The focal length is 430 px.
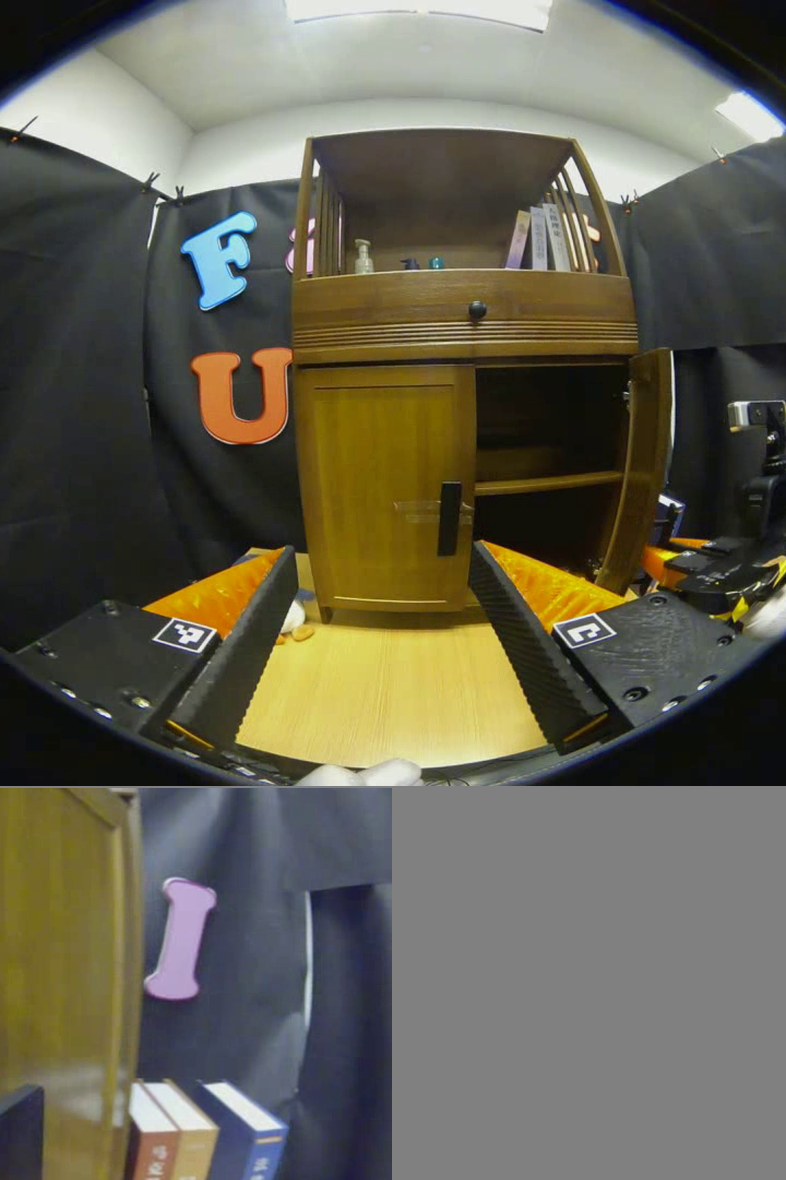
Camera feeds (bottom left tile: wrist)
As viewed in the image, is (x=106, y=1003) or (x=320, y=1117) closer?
(x=106, y=1003)

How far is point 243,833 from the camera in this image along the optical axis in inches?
41.56

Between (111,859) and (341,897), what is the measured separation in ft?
2.535

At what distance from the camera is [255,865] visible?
1.063m

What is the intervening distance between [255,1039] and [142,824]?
63.5 centimetres

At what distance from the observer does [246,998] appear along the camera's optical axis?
103.7 cm

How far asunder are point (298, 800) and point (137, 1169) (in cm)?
105.2

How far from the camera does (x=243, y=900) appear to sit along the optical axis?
103.8 centimetres

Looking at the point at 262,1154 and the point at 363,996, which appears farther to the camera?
the point at 363,996

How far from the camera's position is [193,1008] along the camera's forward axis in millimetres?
973

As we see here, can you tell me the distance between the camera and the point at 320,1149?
94.3cm

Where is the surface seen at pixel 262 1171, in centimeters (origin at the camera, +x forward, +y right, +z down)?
(42.2, 9.0, 22.2)

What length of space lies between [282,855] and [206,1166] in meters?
0.938

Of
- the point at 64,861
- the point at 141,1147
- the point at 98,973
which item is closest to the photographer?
the point at 64,861

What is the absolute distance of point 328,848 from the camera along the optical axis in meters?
0.927

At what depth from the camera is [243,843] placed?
3.451ft

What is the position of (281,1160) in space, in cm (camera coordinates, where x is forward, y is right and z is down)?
(108.0, 28.3, 52.8)

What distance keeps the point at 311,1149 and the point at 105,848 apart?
959 millimetres

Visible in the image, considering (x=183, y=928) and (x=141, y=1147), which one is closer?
(x=141, y=1147)

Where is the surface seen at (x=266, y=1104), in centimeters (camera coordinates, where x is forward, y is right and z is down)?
(107.7, 20.5, 34.5)

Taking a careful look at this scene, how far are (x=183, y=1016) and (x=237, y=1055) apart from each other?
187 mm

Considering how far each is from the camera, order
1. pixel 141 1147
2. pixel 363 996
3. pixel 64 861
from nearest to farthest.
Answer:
pixel 64 861, pixel 141 1147, pixel 363 996

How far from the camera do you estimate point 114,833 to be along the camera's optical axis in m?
0.313
